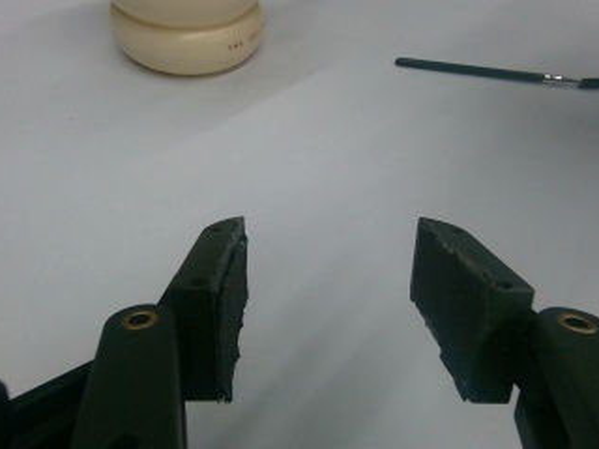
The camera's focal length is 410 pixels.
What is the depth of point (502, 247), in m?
0.209
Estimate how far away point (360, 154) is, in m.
0.241
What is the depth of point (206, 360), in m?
0.074
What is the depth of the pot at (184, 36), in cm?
26.1
